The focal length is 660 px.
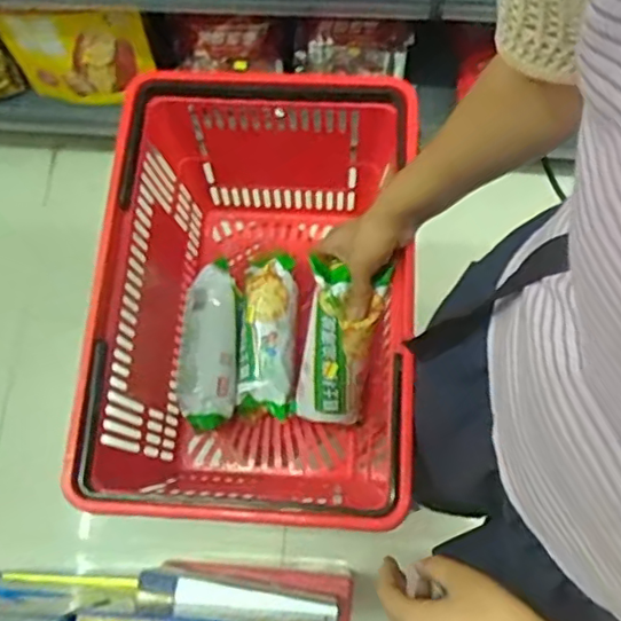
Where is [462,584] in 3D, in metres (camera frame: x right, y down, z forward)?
(0.099, 0.178, 0.431)

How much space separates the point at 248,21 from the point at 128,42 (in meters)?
0.221

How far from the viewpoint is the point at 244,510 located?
0.602 meters

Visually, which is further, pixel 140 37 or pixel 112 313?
pixel 140 37

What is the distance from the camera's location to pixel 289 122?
774 millimetres

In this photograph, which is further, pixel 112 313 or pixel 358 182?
pixel 358 182

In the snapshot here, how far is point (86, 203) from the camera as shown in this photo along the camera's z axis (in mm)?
1489

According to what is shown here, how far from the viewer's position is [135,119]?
69.0cm

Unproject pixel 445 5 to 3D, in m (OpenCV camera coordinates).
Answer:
(0.208, -0.471, 1.024)

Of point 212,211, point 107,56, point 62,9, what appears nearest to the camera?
point 212,211

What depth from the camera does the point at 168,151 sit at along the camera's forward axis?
81.0 centimetres

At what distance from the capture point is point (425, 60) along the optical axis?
1.260 metres

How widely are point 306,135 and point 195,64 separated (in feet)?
1.820

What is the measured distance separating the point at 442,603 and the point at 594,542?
0.124 meters

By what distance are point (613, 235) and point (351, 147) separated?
587 millimetres

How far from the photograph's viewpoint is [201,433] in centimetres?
83.3

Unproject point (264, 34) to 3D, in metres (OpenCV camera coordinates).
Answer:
(-0.085, -0.505, 1.217)

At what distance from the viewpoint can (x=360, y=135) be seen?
30.86 inches

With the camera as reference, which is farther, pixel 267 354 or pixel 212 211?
pixel 212 211

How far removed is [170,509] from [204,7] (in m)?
0.815

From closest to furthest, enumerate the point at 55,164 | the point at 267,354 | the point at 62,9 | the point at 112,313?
the point at 112,313, the point at 267,354, the point at 62,9, the point at 55,164

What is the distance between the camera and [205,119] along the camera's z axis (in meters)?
0.785

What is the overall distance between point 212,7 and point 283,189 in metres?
0.390
